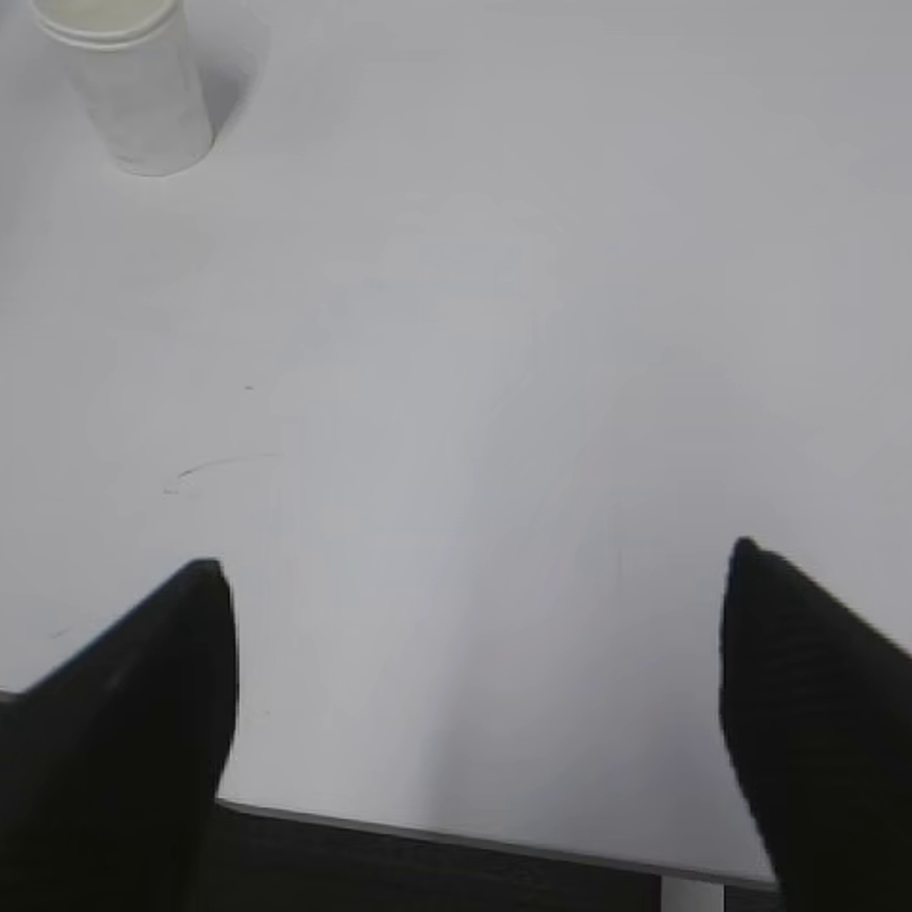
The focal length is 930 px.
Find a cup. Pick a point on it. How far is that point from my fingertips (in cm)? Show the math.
Where the fingertips would meet: pixel (477, 617), depth ≈ 12.1 cm
Cup: pixel (130, 61), depth ≈ 40.8 cm
Ahead = object depth - fingertip depth = 40.8 - 12.1 = 28.7 cm
Right of the fingertips ≈ -15.4 cm
Down from the fingertips ≈ -18.2 cm
Distance = √(ahead² + right² + down²) = √(28.7² + (-15.4)² + (-18.2)²) = 37.3 cm
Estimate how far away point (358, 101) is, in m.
0.520
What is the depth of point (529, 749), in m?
0.325
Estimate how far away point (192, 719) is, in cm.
10.3
